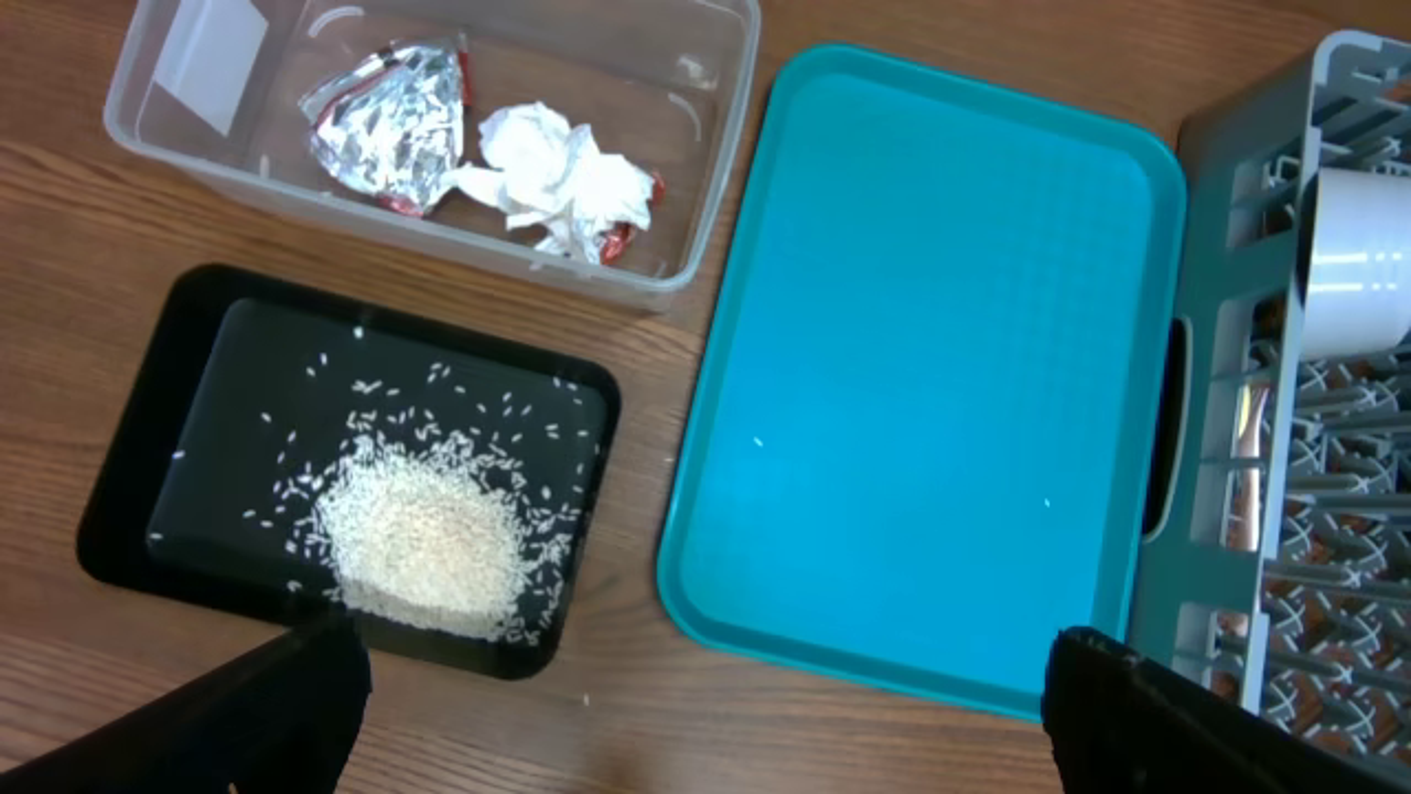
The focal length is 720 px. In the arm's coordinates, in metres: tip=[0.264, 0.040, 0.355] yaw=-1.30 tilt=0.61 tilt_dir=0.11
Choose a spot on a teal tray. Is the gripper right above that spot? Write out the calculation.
Teal tray: pixel (905, 519)
Where the gripper would land: (643, 535)
Error right in the image ≈ 0.169 m
Error up in the image ≈ 0.011 m
Image right, in the arm's axes = (cos(yaw), sin(yaw)) = (cos(-1.30), sin(-1.30)) = (0.267, -0.964)
Image up, in the arm's axes = (-sin(yaw), cos(yaw)) = (0.964, 0.267)
Move = error right × image right + error up × image up = 0.169 × (0.267, -0.964) + 0.011 × (0.964, 0.267) = (0.056, -0.160) m
New position = tip + move = (0.264, 0.040) + (0.056, -0.160) = (0.320, -0.120) m
Distance to move = √(0.056² + (-0.160)²) = 0.170 m
Lined up (within 0.02 m)? 0.170 ≥ 0.02, so no
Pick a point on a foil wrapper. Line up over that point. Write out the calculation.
Foil wrapper: pixel (384, 111)
Where the gripper would land: (643, 535)
Error right in the image ≈ -0.166 m
Error up in the image ≈ 0.257 m
Image right, in the arm's axes = (cos(yaw), sin(yaw)) = (cos(-1.30), sin(-1.30)) = (0.267, -0.964)
Image up, in the arm's axes = (-sin(yaw), cos(yaw)) = (0.964, 0.267)
Move = error right × image right + error up × image up = -0.166 × (0.267, -0.964) + 0.257 × (0.964, 0.267) = (0.203, 0.229) m
New position = tip + move = (0.264, 0.040) + (0.203, 0.229) = (0.467, 0.269) m
Distance to move = √(0.203² + 0.229²) = 0.306 m
Lined up already (within 0.02 m)? 0.306 ≥ 0.02, so no
